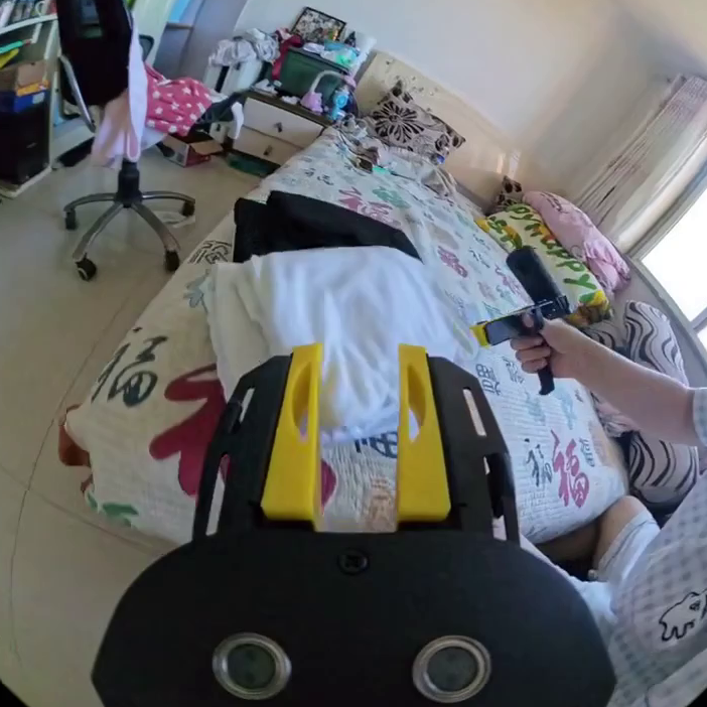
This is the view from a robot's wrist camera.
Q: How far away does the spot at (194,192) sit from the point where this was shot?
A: The camera is 123 centimeters from the spot at (194,192).
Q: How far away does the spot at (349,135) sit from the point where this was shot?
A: The camera is 131 centimeters from the spot at (349,135).
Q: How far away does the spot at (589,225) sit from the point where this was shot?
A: The camera is 129 centimeters from the spot at (589,225).
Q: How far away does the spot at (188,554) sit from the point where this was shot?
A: The camera is 5 centimeters from the spot at (188,554).
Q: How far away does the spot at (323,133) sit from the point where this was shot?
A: The camera is 127 centimeters from the spot at (323,133).
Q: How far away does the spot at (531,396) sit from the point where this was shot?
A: The camera is 68 centimeters from the spot at (531,396).
